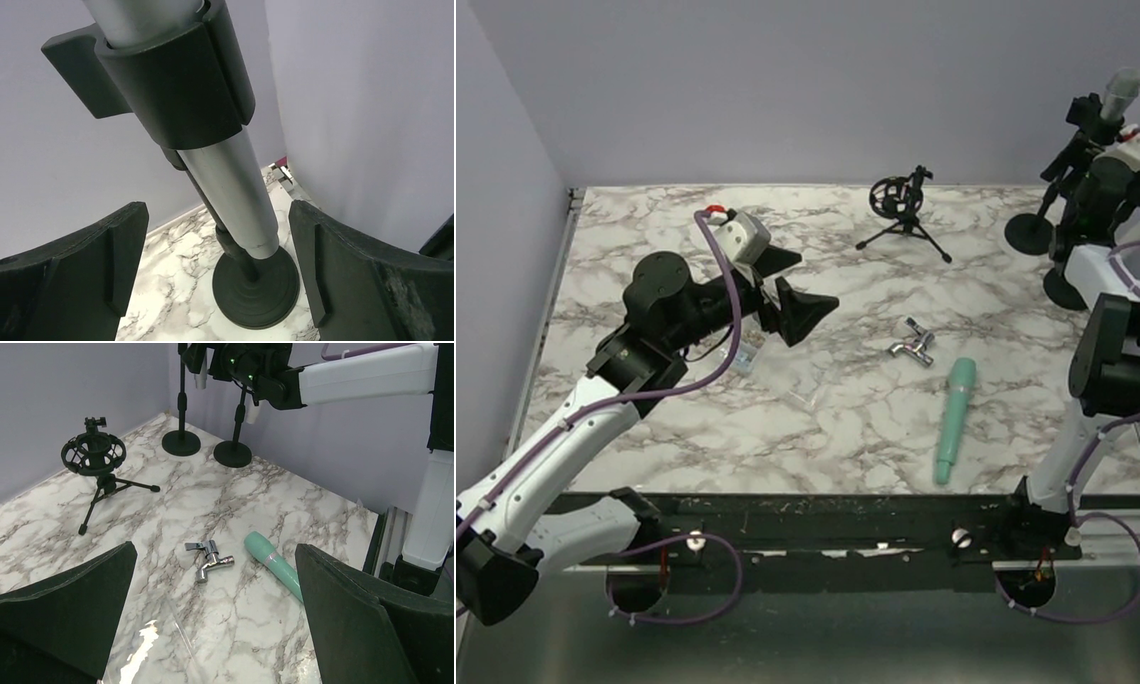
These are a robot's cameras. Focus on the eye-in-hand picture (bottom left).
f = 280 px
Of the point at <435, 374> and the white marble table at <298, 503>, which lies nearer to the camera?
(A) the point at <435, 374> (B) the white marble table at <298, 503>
(A) the point at <435, 374>
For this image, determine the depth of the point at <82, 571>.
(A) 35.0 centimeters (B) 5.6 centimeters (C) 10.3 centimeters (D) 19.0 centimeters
(C) 10.3 centimeters
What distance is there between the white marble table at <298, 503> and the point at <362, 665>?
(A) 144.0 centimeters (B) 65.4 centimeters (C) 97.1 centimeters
(B) 65.4 centimeters
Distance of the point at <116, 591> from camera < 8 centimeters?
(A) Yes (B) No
(B) No
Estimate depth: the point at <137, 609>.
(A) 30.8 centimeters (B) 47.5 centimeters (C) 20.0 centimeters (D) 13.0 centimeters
(B) 47.5 centimeters
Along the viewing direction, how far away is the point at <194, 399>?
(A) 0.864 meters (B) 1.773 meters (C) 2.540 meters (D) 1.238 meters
(A) 0.864 meters
